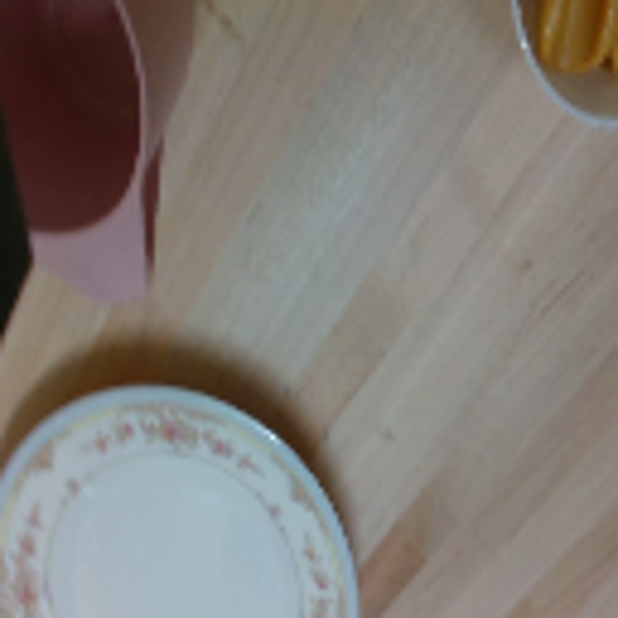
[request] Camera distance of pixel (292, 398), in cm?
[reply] Looks like 33.8 centimeters.
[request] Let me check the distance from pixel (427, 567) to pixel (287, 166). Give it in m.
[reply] That's roughly 0.203 meters.
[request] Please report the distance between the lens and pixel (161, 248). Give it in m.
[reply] 0.318 meters from the camera.
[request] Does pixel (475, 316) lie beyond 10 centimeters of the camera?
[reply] Yes.
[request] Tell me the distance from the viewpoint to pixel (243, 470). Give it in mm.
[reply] I'd say 338 millimeters.
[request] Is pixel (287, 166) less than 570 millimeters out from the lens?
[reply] Yes.
